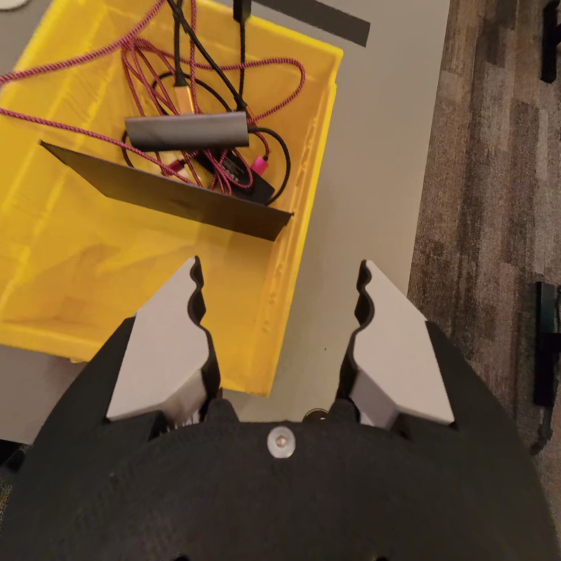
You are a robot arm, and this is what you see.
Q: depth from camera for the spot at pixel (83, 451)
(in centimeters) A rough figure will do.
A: 5
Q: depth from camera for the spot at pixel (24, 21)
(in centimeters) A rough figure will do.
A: 27
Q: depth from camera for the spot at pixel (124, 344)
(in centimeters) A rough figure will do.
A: 8
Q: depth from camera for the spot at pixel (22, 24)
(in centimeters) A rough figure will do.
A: 27
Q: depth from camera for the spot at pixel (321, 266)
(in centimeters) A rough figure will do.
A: 27
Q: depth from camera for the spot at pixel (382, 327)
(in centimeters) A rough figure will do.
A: 8
